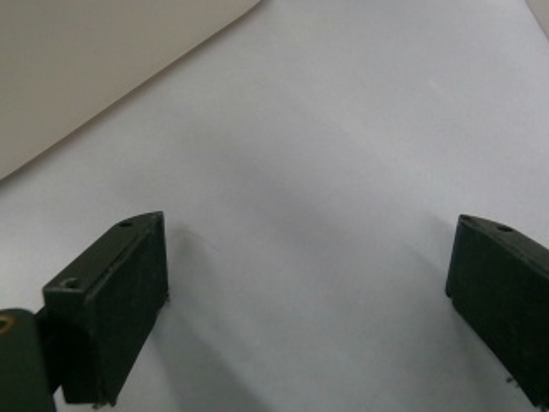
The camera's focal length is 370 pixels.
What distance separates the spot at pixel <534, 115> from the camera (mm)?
136 mm
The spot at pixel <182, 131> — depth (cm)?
13.2 cm
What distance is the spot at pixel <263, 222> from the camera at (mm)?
116 mm
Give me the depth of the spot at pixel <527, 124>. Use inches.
5.3 in
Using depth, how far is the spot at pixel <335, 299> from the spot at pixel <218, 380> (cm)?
3.8 cm
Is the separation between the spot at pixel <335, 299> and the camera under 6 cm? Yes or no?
No
